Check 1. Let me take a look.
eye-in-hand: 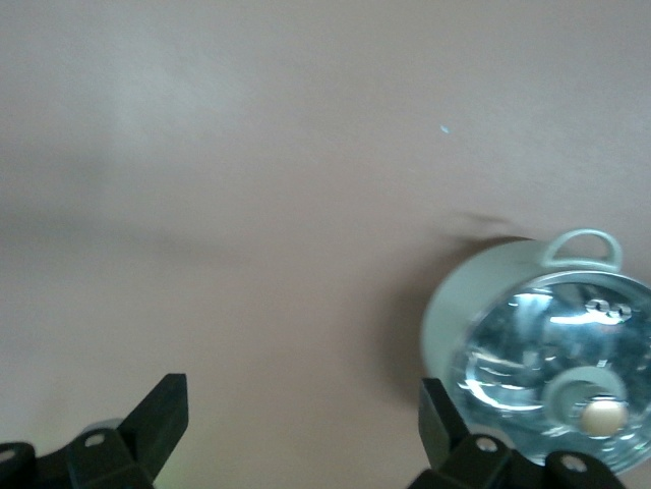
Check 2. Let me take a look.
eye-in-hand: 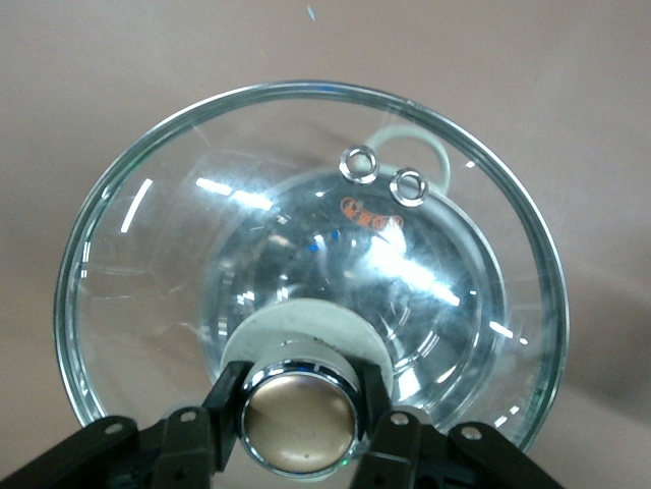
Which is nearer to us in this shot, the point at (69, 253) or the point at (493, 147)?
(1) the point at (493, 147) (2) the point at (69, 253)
2
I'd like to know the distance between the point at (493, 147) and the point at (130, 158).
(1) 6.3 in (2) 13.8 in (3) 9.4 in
2
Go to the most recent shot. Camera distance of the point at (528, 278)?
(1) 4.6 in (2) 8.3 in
2
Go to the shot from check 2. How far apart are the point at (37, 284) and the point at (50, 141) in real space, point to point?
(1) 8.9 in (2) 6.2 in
2
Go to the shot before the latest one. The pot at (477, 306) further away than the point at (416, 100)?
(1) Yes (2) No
2
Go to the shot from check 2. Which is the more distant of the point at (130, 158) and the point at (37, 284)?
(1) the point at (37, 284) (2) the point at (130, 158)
1
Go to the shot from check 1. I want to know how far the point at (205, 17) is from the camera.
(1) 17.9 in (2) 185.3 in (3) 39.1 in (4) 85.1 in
1
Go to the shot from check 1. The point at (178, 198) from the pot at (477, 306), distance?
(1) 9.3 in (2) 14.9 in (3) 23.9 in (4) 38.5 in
2
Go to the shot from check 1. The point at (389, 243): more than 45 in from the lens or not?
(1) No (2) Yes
1
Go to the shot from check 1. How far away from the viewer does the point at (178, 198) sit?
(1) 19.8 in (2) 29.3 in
1
